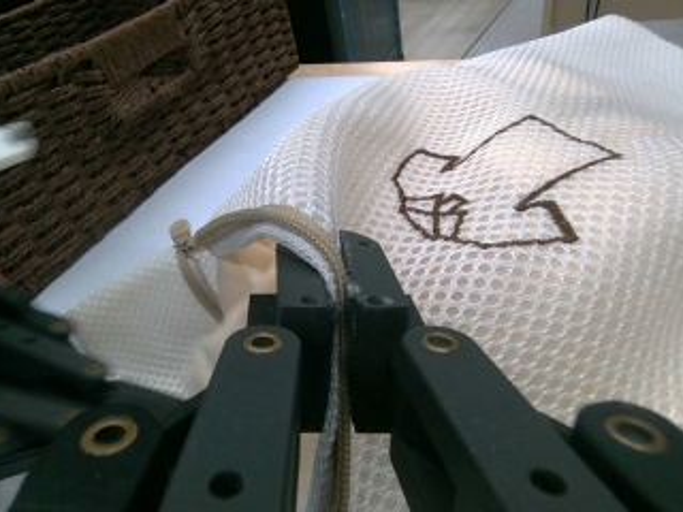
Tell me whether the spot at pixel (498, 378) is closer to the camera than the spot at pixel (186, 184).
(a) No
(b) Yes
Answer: (b)
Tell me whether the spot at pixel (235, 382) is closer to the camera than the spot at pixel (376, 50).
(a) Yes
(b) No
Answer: (a)
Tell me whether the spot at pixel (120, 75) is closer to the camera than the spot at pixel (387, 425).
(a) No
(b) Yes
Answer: (a)
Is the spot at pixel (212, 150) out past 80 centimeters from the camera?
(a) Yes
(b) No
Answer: (b)
